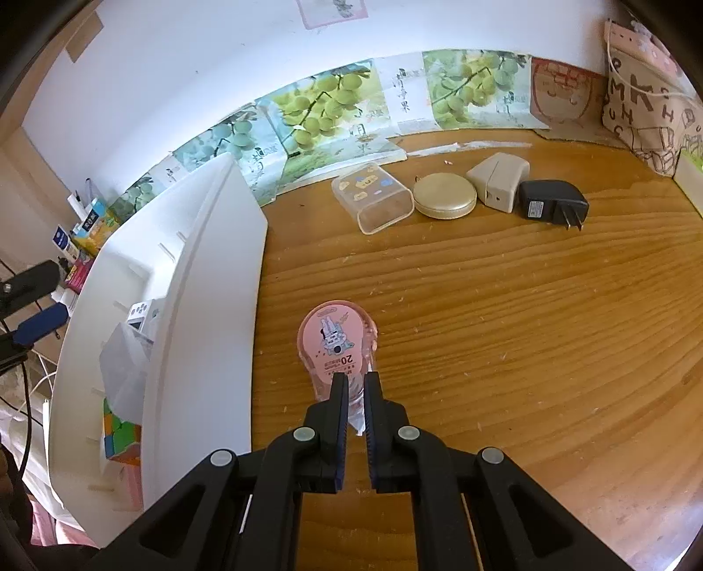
Estimate the distance from the camera to the surface at <511, 107>.
~255mm
Work out how far the surface at <207, 144> is from the surface at <196, 240>.
~274mm
Estimate the camera's range to the surface at <257, 496>.
~50mm
What's the straight distance from the surface at <315, 153> over to the surface at <318, 341>?
~278mm
